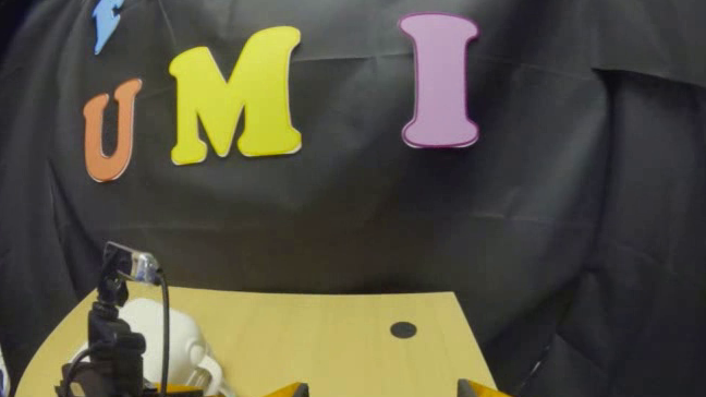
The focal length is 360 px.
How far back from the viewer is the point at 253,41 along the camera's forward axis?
0.72 metres

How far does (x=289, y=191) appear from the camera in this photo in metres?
0.80

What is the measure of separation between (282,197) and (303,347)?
0.39 m

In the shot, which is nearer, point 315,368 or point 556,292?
point 315,368

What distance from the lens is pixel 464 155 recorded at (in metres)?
0.77

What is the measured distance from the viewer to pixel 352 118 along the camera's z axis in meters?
0.75

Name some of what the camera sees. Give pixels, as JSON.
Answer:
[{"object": "suitcase", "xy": [180, 340]}]

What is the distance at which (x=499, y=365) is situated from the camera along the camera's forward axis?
95.3 cm

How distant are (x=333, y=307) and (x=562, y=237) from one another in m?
0.67

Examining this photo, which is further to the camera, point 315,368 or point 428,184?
point 428,184

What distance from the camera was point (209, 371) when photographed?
0.44 metres

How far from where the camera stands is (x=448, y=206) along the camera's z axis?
0.80 meters

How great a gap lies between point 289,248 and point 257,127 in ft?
1.14

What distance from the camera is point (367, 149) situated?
76.6 centimetres

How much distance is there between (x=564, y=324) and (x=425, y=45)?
3.519ft

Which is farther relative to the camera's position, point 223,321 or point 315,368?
point 223,321

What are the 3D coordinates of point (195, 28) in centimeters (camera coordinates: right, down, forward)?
(-43.4, -53.1, 74.3)

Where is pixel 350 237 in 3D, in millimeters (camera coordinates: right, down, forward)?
(-7, 107, 828)
